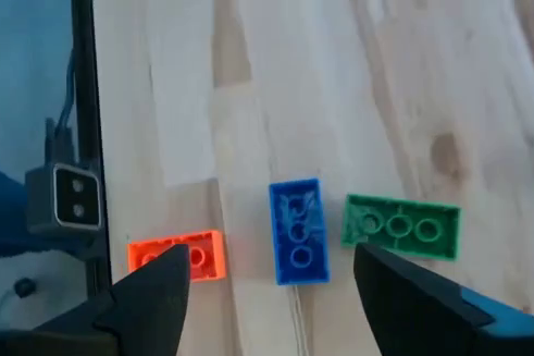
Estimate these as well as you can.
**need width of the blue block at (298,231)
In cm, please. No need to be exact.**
3 cm

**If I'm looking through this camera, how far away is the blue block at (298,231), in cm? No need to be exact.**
22 cm

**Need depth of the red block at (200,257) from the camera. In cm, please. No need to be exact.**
24 cm

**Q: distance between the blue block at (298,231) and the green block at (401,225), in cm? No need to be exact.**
6 cm

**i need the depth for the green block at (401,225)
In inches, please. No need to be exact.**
8 in

